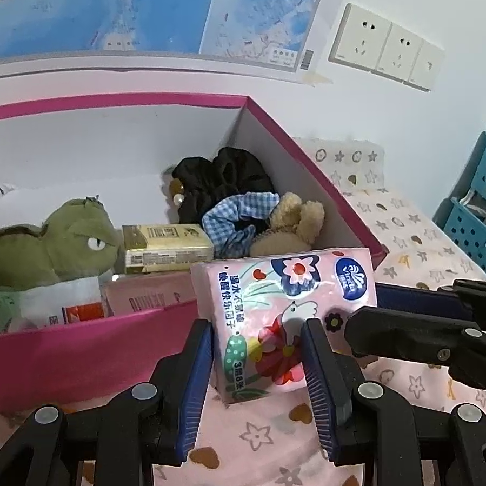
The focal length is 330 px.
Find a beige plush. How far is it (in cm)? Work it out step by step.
Pixel: (294, 220)
Endpoints: (268, 222), (314, 242)
Size in the image = sqrt((314 - 268)^2 + (242 - 222)^2) = 50 px
Real size ≈ 4.2 cm
Distance from the camera = focal length * real size / size in the image = 330 * 4.2 / 50 = 27.7 cm
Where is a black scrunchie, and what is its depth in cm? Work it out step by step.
Pixel: (234, 171)
Endpoints: (183, 195), (259, 161)
Size in the image = sqrt((259 - 183)^2 + (195 - 161)^2) = 83 px
Real size ≈ 8.5 cm
Distance from the camera = focal length * real size / size in the image = 330 * 8.5 / 83 = 33.8 cm
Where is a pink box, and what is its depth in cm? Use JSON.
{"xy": [27, 156], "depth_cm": 27.0}
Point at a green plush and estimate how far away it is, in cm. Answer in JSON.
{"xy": [75, 244], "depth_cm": 21.1}
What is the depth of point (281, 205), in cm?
27.6
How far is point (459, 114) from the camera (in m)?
0.59
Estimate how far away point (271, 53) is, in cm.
35.2
